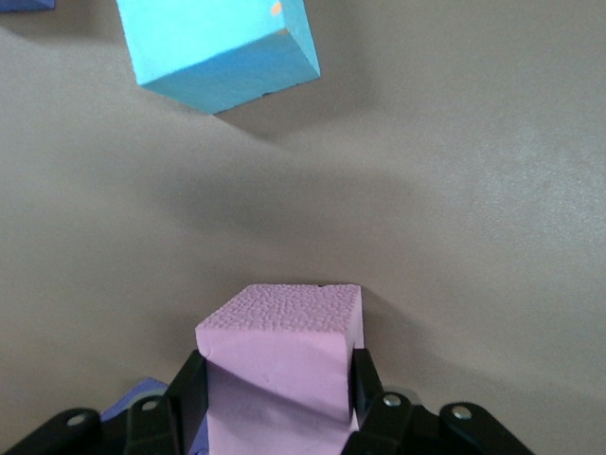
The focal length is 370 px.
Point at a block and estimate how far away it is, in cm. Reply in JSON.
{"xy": [278, 345], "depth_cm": 13.5}
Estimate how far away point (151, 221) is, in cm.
20.9
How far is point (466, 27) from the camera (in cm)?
16.1
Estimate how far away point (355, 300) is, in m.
0.166
